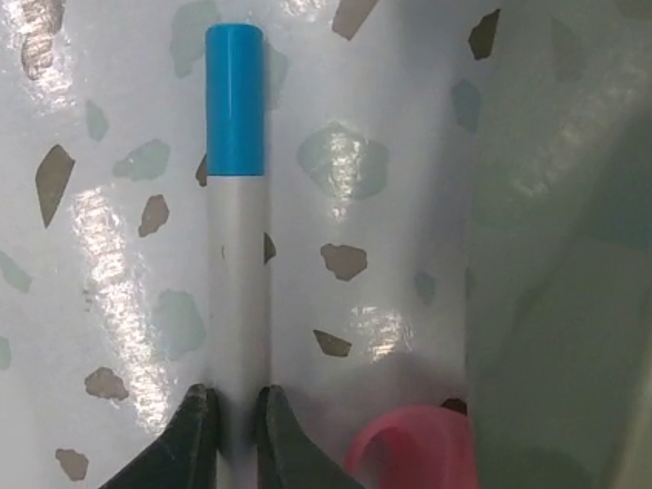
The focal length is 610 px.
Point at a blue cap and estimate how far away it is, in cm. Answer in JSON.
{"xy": [236, 74], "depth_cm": 12.8}
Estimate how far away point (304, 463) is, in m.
0.09
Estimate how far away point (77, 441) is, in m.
0.16
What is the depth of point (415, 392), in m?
0.15
